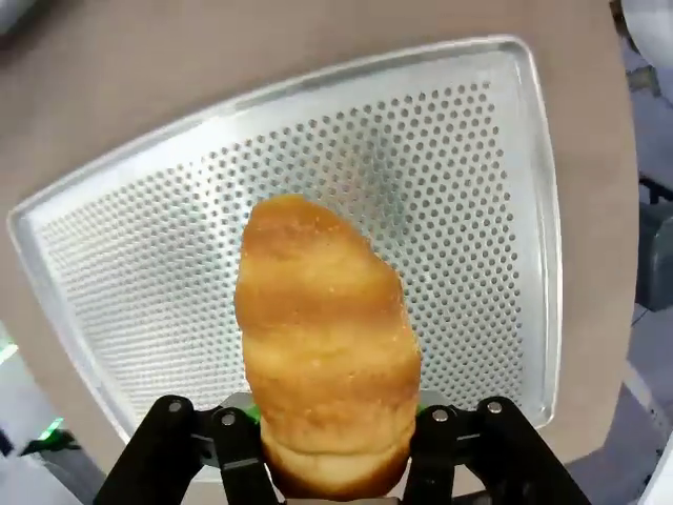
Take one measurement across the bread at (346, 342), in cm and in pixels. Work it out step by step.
Actual size ≈ 4.4 cm
Edge pixels: (243, 360), (412, 332)
Size in pixels = √((412 − 243)² + (360 − 332)²) = 171 px
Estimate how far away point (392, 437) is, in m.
0.088
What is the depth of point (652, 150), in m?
1.009
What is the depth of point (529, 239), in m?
0.234
